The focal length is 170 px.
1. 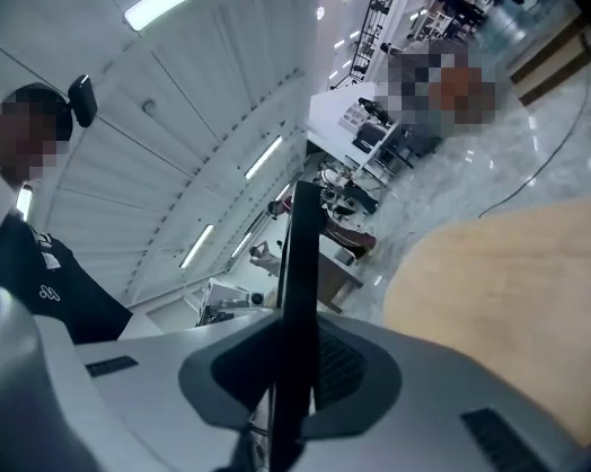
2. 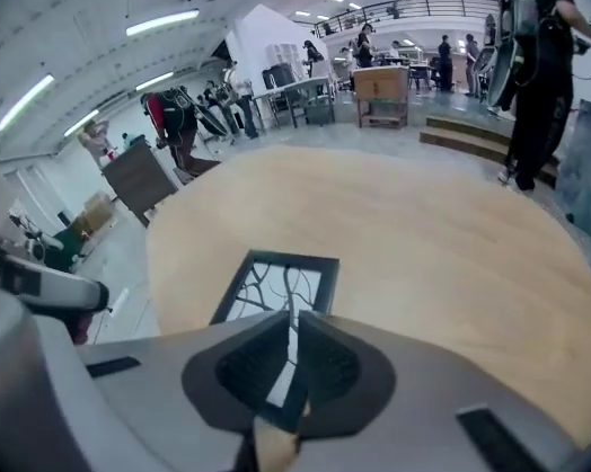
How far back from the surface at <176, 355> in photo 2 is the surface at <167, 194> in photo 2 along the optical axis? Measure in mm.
1271mm

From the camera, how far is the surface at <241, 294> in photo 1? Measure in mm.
239mm

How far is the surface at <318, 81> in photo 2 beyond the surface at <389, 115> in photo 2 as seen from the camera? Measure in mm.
262mm

